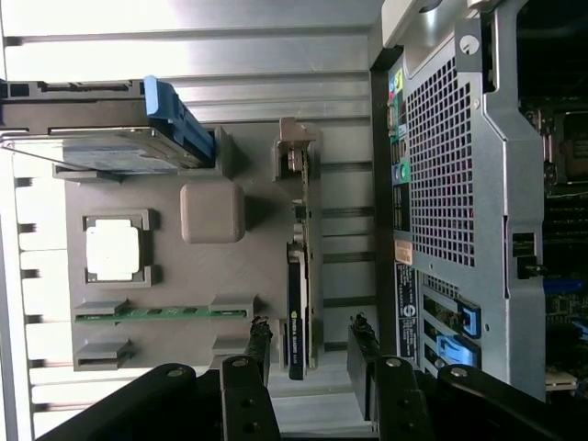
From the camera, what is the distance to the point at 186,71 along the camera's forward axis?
31.2 cm

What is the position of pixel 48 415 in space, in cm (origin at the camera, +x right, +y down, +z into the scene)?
(-22.0, 17.2, 32.1)

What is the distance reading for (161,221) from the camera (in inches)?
12.17

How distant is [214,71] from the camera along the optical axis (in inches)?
12.31

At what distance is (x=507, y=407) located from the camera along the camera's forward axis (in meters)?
0.082

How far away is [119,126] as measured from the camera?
159 mm

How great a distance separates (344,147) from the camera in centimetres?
31.8

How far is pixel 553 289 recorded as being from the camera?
305 mm

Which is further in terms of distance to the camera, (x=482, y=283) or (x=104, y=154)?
(x=104, y=154)

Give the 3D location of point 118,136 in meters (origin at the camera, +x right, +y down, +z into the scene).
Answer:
(-0.082, -0.041, 0.168)

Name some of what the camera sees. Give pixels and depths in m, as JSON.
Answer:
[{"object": "gpu", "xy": [299, 277], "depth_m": 0.238}, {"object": "hard drive", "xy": [102, 138], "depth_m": 0.170}, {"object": "PC case", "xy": [450, 202], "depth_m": 0.202}, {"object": "RAM stick", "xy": [160, 313], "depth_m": 0.293}, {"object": "CPU chip", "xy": [112, 250], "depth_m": 0.292}]

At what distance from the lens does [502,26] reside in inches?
6.46

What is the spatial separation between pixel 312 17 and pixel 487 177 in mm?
229

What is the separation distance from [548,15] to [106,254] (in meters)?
0.389

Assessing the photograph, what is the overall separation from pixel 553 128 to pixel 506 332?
23.0 cm

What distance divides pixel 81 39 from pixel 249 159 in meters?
0.180

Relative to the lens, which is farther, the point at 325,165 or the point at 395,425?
the point at 325,165
